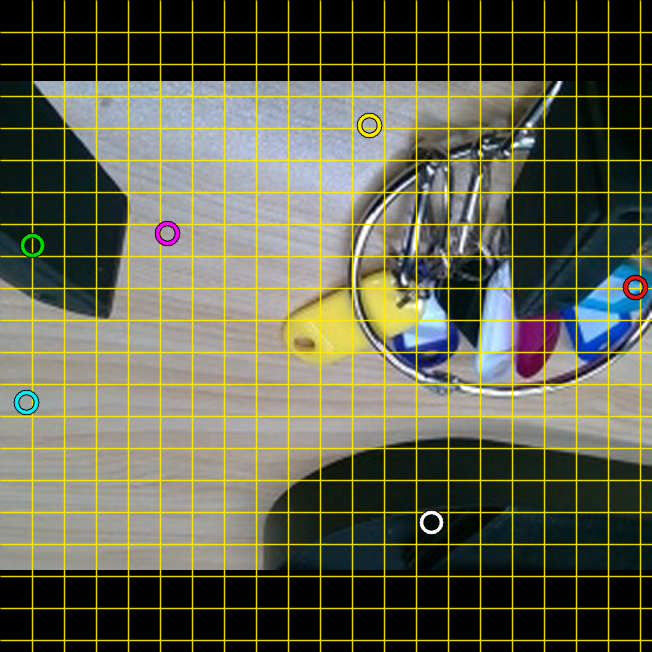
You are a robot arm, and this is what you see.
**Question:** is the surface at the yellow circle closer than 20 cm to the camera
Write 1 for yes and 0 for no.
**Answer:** 1

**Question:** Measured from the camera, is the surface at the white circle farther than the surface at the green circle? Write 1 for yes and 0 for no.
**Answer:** 1

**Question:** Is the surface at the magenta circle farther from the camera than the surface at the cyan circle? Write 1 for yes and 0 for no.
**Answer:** 0

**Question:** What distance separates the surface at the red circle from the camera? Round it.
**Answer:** ~16 cm.

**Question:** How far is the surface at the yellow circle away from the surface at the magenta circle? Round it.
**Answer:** ~6 cm.

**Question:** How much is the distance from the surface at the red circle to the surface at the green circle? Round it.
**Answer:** ~15 cm.

